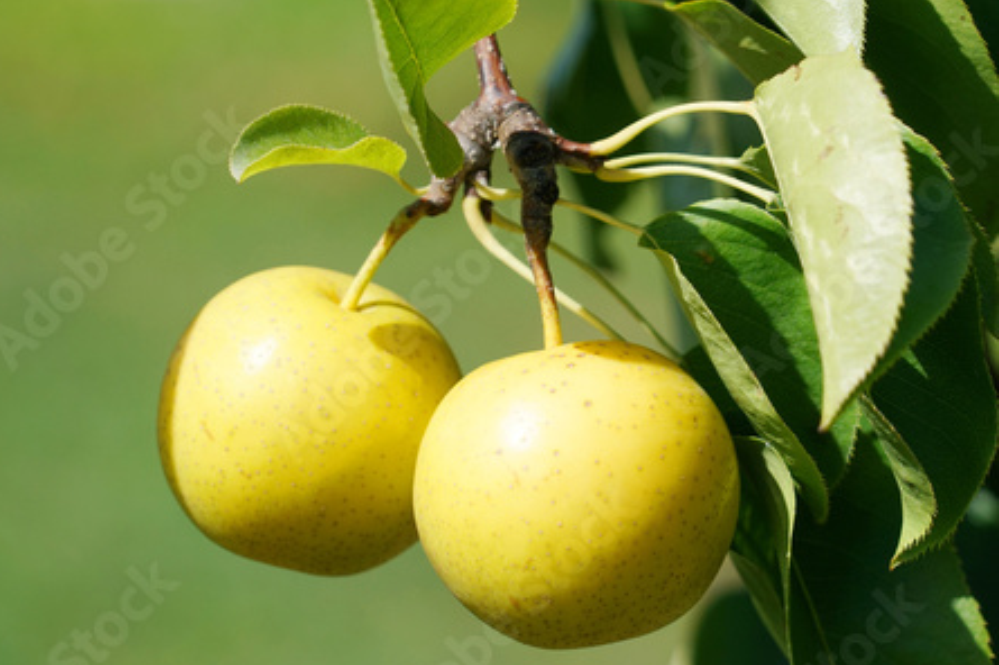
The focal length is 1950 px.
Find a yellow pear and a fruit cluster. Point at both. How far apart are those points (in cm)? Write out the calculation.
Yellow pear: at (578, 493), depth ≈ 40.9 cm
Fruit cluster: at (447, 457), depth ≈ 42.4 cm
Offset in the image plane ≈ 2.8 cm
Depth offset = 42.4 - 40.9 = 1.5 cm
Total distance = √(offset in the image plane² + depth offset²) = √(2.8² + 1.5²) = 3.2 cm
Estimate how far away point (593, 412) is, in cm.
41.4
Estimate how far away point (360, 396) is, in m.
0.45
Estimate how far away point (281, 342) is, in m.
0.46
